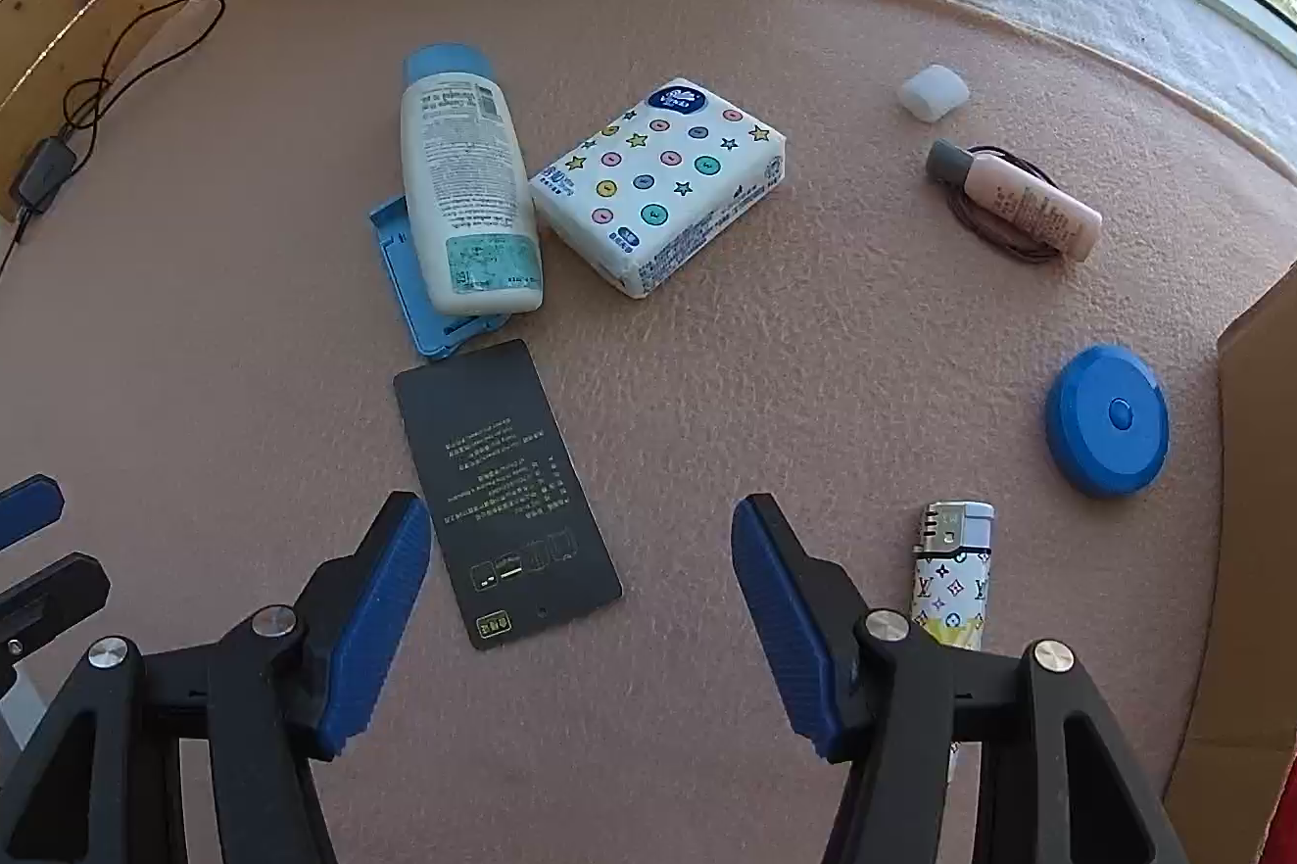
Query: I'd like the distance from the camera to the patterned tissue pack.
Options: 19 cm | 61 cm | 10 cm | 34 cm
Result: 19 cm
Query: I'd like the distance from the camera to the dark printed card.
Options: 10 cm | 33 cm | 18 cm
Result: 18 cm
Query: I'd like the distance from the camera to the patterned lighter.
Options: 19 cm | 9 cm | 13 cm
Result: 13 cm
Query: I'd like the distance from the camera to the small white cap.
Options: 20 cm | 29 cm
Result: 20 cm
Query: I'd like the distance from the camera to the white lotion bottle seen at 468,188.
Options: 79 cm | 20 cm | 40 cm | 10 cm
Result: 20 cm
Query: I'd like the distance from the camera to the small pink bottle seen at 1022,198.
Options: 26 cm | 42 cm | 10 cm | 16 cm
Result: 16 cm
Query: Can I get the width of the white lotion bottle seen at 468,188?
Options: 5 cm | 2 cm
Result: 5 cm
